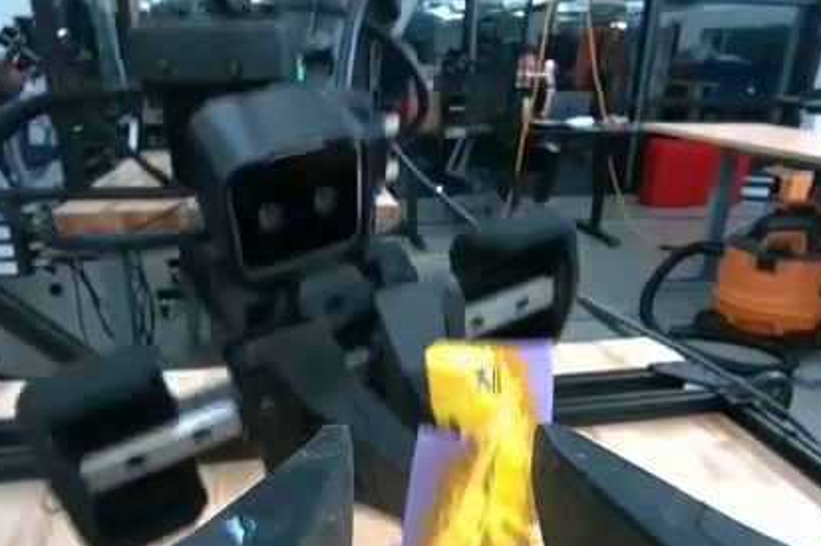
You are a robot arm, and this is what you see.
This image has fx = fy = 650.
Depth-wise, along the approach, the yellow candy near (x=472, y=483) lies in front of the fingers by 2 cm.
